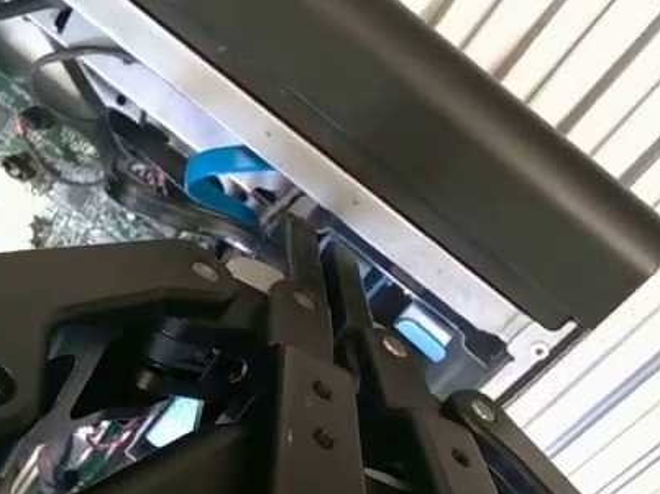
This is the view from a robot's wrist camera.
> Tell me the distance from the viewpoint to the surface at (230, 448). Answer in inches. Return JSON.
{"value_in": 3.3}
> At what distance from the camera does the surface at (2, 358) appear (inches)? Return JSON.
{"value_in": 2.8}
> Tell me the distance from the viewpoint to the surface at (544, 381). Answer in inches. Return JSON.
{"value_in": 14.0}
